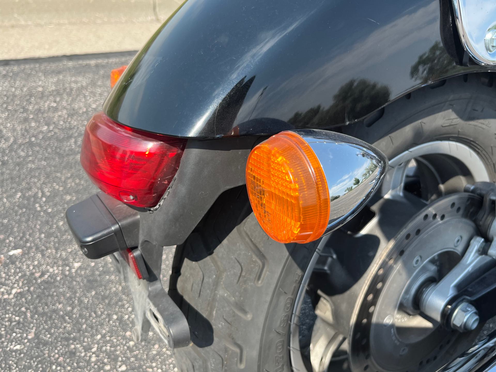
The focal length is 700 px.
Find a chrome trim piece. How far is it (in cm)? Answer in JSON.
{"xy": [347, 171], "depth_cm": 56.3}
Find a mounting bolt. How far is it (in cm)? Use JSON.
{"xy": [465, 318], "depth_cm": 77.6}
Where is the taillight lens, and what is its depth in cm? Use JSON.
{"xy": [129, 161], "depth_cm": 63.5}
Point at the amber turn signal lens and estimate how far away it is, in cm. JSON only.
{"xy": [287, 189], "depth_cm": 55.6}
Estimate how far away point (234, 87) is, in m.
0.600
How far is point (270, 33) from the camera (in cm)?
61.0
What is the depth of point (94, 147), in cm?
66.2
